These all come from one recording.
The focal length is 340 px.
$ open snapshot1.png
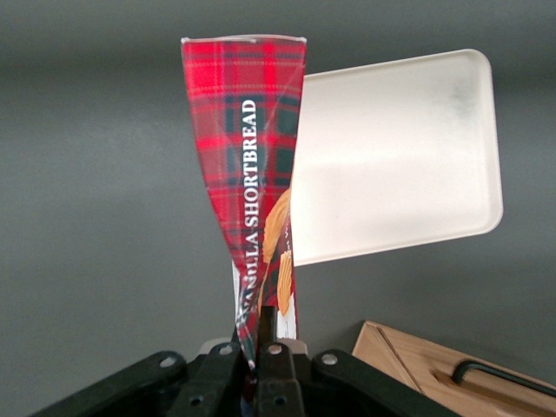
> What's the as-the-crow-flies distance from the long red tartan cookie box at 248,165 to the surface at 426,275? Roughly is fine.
48 cm.
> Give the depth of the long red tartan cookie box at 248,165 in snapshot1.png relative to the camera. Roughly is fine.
12 cm.
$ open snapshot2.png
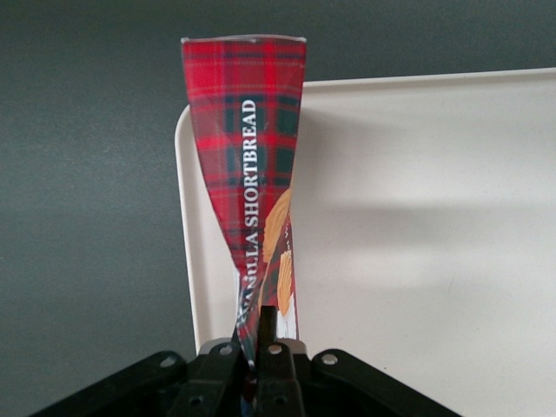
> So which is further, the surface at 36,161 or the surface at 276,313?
The surface at 36,161.
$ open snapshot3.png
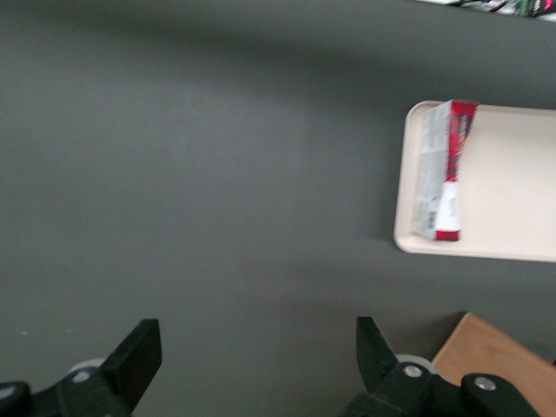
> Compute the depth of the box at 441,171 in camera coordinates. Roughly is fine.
53 cm.
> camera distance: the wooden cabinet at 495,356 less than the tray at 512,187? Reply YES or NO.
YES.
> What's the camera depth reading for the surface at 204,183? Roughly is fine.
60 cm.
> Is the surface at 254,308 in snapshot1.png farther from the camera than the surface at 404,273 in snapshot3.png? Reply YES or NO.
NO.
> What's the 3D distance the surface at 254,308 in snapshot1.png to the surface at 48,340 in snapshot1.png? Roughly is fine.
56 cm.
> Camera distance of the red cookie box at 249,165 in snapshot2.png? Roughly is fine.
12 cm.
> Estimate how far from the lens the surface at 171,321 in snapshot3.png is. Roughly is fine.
63 cm.
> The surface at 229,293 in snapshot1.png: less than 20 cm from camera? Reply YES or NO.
NO.
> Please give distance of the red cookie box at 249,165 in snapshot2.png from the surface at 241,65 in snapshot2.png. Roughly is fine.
3 cm.
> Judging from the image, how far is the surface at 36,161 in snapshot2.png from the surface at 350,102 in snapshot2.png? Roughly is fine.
22 cm.
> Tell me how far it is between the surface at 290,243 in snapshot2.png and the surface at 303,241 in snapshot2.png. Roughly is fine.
4 cm.
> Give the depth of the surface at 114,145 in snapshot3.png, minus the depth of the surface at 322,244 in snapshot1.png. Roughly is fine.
9 cm.
